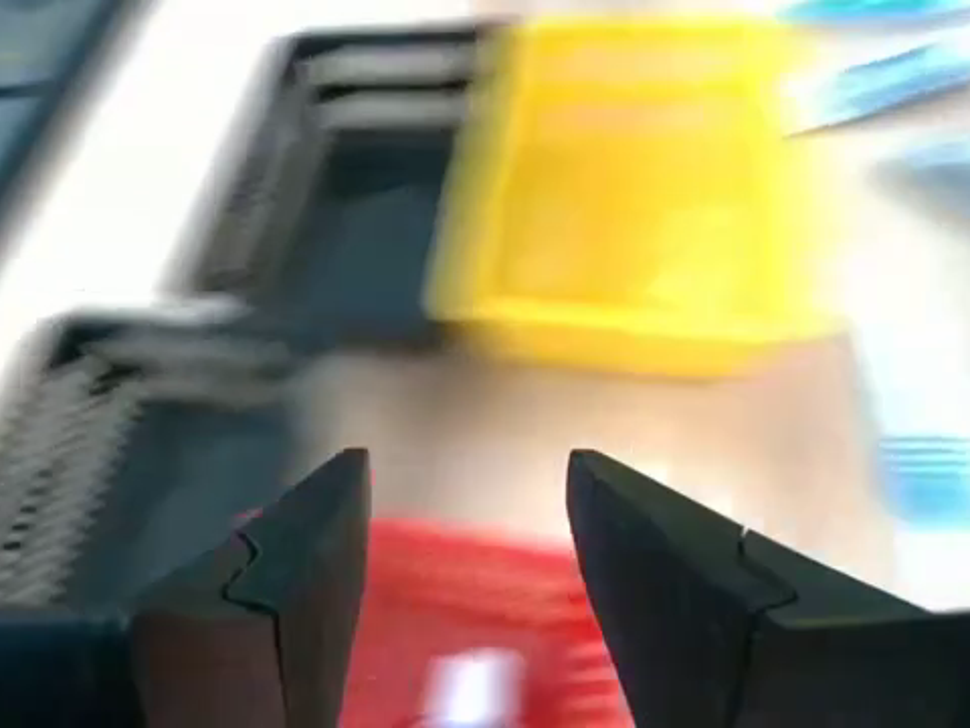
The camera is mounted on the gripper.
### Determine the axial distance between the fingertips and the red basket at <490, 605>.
Looks like 7.6 cm.

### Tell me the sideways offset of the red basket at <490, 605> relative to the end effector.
My estimate is 1.4 cm to the right.

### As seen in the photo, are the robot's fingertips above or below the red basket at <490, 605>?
In the photo, the robot's fingertips are above the red basket at <490, 605>.

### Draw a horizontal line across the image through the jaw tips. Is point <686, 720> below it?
Yes.

